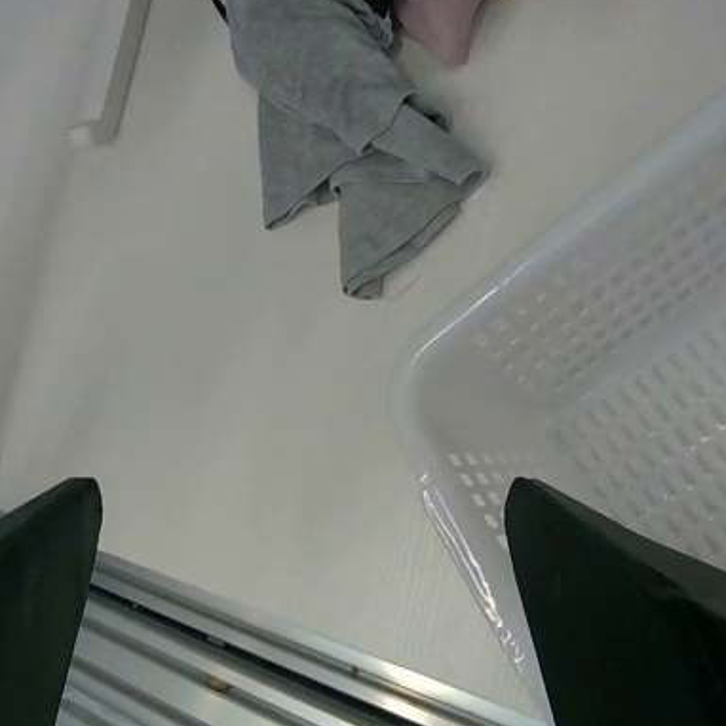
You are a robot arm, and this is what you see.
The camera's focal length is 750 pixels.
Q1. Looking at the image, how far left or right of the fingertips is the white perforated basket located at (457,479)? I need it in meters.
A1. Probably 0.065m to the right.

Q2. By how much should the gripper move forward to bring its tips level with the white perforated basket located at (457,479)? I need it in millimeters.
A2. Around 95mm forward.

